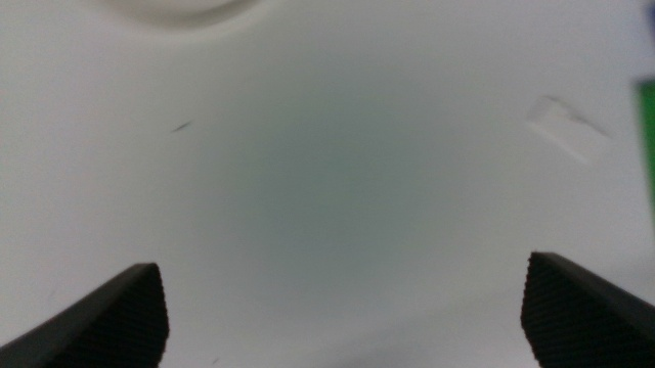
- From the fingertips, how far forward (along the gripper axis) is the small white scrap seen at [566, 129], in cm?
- ~21.1 centimeters.
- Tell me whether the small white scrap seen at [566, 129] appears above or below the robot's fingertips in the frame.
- Above.
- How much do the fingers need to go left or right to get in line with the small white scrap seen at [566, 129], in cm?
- Right by 15.6 centimeters.
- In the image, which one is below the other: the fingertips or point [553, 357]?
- Point [553, 357].
